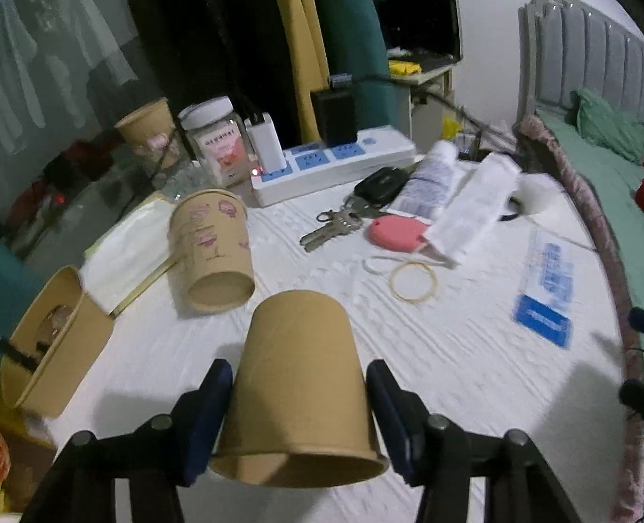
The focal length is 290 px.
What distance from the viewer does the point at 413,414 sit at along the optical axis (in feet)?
0.256

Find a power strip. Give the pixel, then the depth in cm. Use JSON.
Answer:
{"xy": [334, 163], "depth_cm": 29.9}

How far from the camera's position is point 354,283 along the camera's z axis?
224 mm

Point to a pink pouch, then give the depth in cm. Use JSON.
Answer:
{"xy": [397, 231], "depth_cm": 24.1}

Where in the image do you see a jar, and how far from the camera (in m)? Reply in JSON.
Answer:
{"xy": [216, 142], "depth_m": 0.303}

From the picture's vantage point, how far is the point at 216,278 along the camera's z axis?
19.6 centimetres

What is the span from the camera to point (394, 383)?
9.6cm

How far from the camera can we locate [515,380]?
150 mm

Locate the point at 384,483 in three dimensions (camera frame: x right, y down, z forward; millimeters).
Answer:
(39, 124, 126)

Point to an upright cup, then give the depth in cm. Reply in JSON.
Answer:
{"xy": [151, 130], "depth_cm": 27.9}

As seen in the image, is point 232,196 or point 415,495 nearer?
point 415,495

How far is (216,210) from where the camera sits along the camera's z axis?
219mm

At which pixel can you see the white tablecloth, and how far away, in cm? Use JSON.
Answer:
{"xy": [466, 394], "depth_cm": 15.3}

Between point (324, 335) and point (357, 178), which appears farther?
point (357, 178)

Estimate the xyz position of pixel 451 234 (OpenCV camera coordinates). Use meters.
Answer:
(0.111, -0.025, 0.230)

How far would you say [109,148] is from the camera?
2.256 feet

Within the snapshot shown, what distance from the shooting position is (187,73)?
0.680 m

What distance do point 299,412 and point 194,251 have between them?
0.159 meters

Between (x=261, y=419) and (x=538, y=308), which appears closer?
(x=261, y=419)

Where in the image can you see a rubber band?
[414, 276]

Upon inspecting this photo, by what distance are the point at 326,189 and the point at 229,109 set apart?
5.96 inches

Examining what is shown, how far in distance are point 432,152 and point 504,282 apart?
0.527ft

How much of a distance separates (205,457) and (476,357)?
0.173 meters
